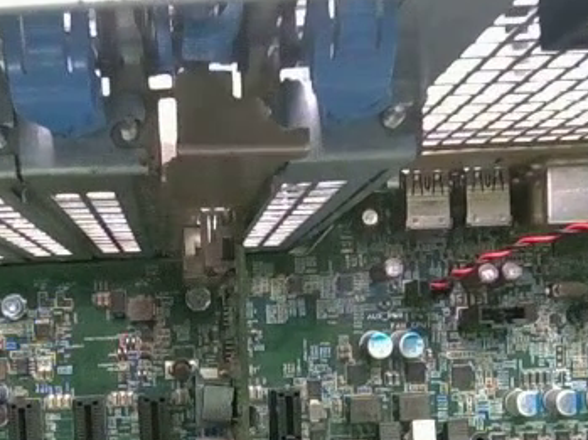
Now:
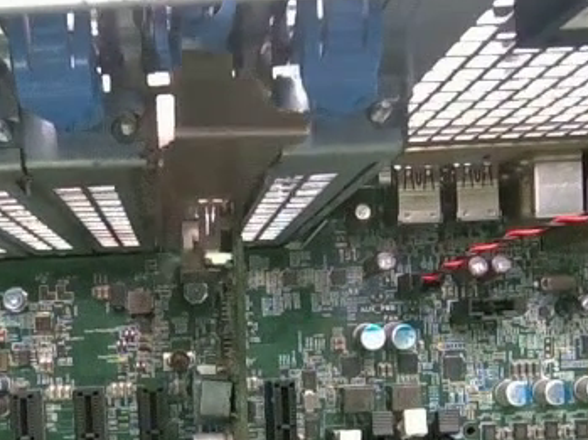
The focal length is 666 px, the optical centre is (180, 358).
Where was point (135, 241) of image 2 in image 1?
[136, 247]
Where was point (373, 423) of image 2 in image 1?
[380, 434]
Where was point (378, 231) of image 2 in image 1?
[385, 237]
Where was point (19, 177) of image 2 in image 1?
[14, 185]
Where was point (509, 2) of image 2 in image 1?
[532, 1]
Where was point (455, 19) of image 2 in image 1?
[473, 20]
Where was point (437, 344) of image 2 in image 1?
[445, 353]
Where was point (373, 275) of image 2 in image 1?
[380, 282]
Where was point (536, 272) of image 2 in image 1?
[547, 278]
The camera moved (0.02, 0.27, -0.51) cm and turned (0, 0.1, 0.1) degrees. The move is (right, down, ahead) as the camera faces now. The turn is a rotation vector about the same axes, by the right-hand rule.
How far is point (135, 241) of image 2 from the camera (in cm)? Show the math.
Same point in image 1: (136, 247)
Lens distortion: small
Without the rotation = (136, 247) rotated by (0, -0.1, -0.1) degrees = (135, 247)
Disparity in y = 247 − 241 = 6 px, too small to triangulate
Depth ≈ 19.6 cm
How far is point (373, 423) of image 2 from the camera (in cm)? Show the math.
Same point in image 1: (380, 434)
Lens distortion: small
Without the rotation = (380, 434) rotated by (0, -0.1, -0.1) degrees = (379, 434)
Disparity in y = 434 − 423 = 11 px
Pixels from centre = 434 − 358 = 76 px
Depth = (focal length × move down − pixels from centre × move ahead) ÷ disparity = (666 × 0.27 − 76 × (-0.51)) ÷ 11 = (179.82 − (-38.76)) ÷ 11 = 218.58 ÷ 11 = 19.9 cm
